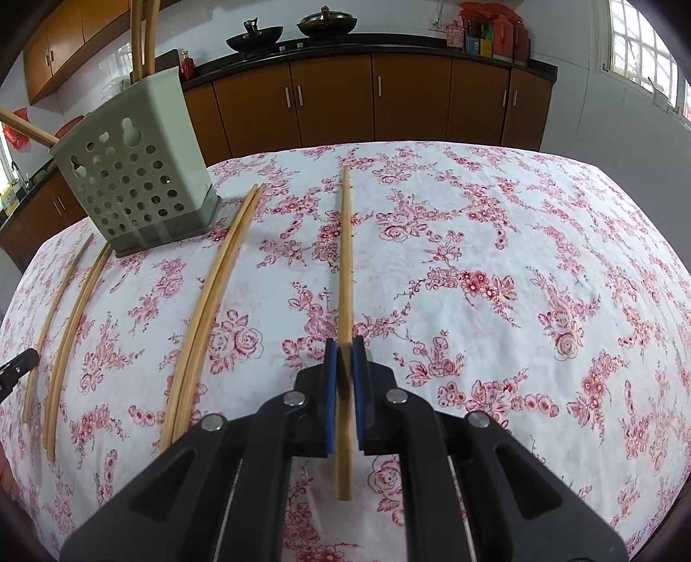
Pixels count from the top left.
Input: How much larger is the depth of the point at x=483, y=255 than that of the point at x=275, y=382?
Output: Approximately 1.8 inches
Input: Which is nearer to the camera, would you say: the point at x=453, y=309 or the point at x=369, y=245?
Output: The point at x=453, y=309
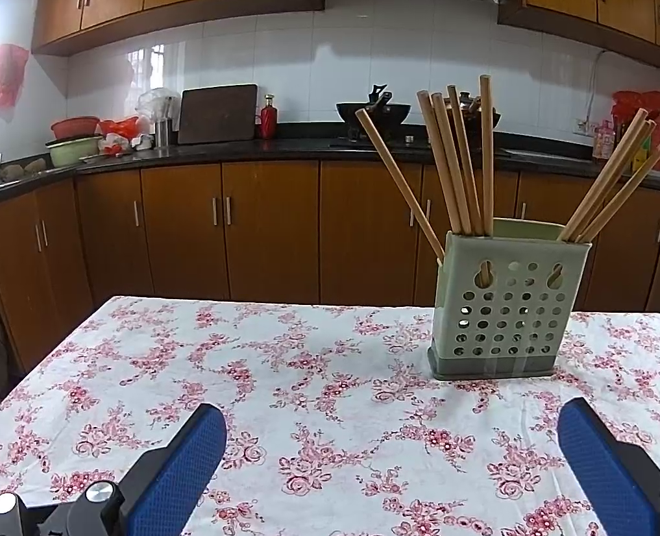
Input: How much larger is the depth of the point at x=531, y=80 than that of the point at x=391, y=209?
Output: Approximately 10.2 inches
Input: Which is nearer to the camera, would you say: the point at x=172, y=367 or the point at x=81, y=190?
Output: The point at x=172, y=367
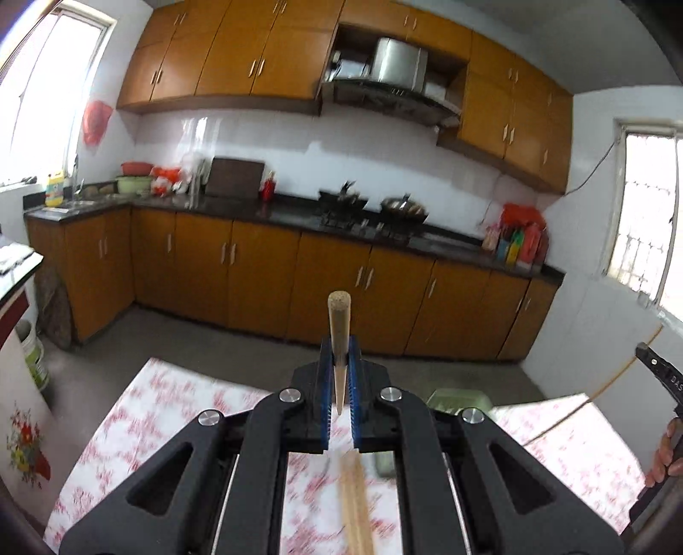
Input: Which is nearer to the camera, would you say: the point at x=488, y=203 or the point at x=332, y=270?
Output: The point at x=332, y=270
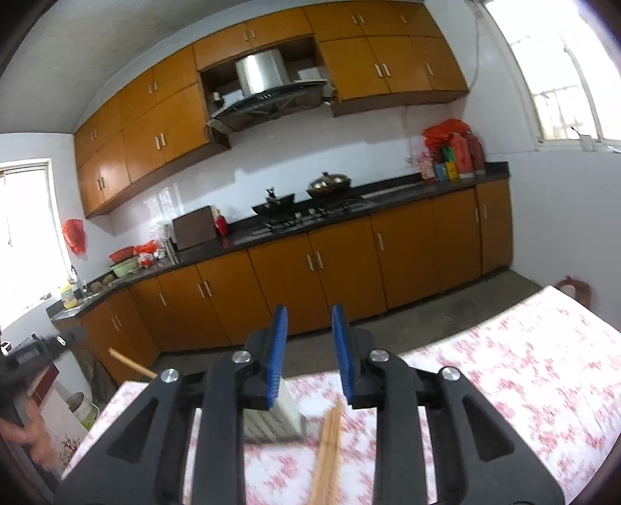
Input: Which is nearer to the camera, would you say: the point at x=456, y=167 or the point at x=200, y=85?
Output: The point at x=200, y=85
